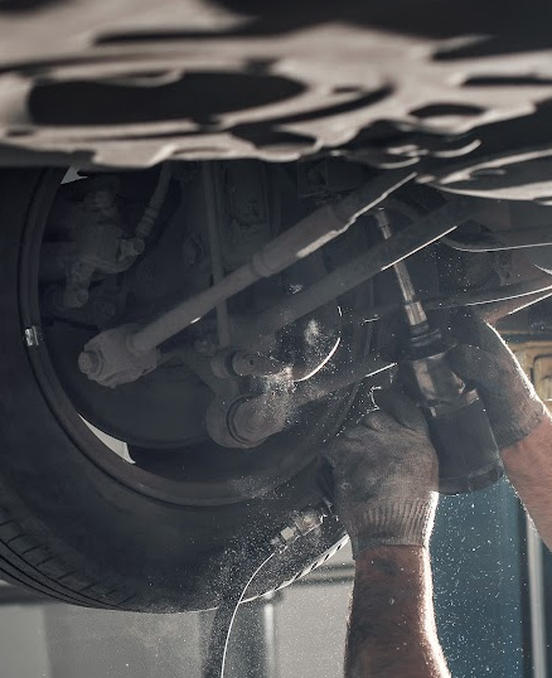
I want to know how far the glove cuff at (395, 526) is from the camera. In meters, please. Digits only.
Answer: 1.77
How much distance separates the camera from the dirty glove at (386, 476) in meters? Digits only.
Answer: 1.79
How far from the camera would you say the grimy metal part at (243, 277) is in meters? Digits only.
Answer: 1.57
Let me know the depth of point (353, 10). In meters, please. Digits only.
Answer: 1.07
From the glove cuff at (395, 526), how far is point (353, 10) in meters? Digits only.
Answer: 0.82
How much greater is the camera distance to point (446, 364) than to point (340, 61) in meters? Digits only.
Answer: 0.67
Estimate the camera's range to point (402, 111). In meters, please. Digits only.
Answer: 1.17
